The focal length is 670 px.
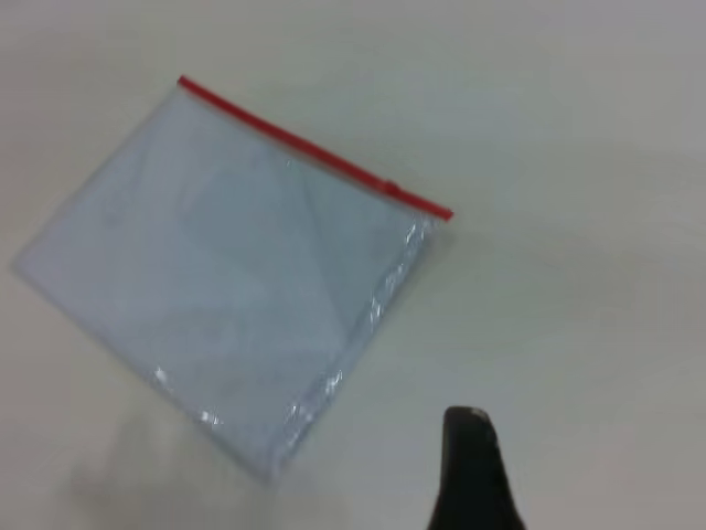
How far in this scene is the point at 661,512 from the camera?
1.356 feet

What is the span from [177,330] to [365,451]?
0.182m

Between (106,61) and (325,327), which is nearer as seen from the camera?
(325,327)

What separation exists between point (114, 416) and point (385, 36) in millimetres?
404

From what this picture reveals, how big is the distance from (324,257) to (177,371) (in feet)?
0.475

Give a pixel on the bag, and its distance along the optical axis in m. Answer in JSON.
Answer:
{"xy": [232, 265], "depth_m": 0.550}

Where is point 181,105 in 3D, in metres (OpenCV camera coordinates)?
(-0.156, -0.156, 0.635)

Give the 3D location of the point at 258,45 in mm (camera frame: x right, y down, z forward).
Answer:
(-85, -216, 648)

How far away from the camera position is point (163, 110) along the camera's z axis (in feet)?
2.087

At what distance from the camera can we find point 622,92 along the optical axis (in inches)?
21.45

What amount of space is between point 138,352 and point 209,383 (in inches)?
2.73

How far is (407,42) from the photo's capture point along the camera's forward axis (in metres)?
0.612

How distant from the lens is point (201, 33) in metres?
0.669

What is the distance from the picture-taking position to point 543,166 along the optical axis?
0.530 m

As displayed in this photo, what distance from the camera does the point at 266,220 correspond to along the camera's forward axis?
561 mm

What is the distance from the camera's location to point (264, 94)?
620 millimetres

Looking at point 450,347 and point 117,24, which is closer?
point 450,347
